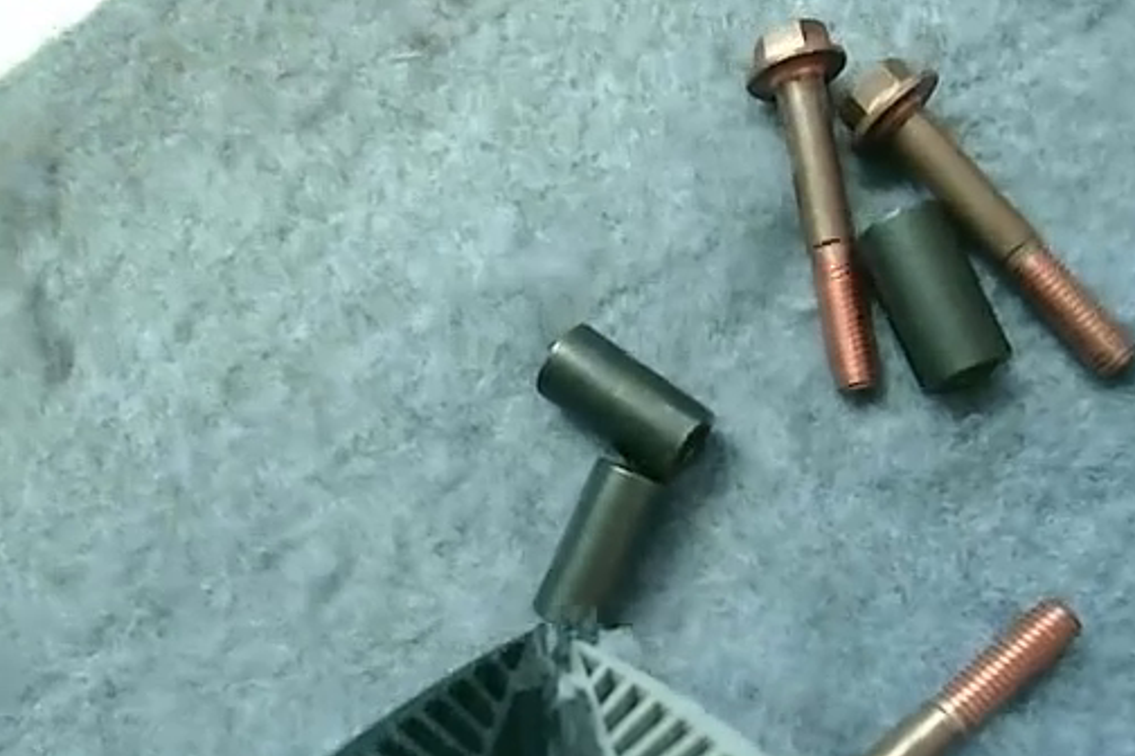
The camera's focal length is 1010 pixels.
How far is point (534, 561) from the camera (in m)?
0.220
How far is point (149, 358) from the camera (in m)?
0.248
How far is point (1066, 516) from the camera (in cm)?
19.4
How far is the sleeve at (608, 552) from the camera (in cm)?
19.9
